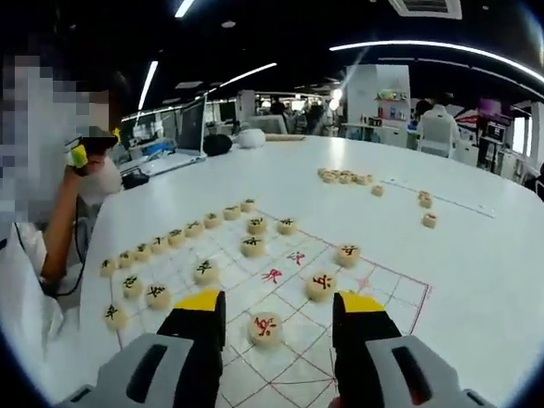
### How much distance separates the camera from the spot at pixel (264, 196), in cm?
37.4

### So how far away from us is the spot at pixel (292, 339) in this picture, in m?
0.121

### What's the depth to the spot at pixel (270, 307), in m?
0.152

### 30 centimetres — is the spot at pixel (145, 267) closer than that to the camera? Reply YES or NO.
YES

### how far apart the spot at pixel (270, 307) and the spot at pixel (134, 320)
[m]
0.135

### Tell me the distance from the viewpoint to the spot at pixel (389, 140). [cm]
265.1

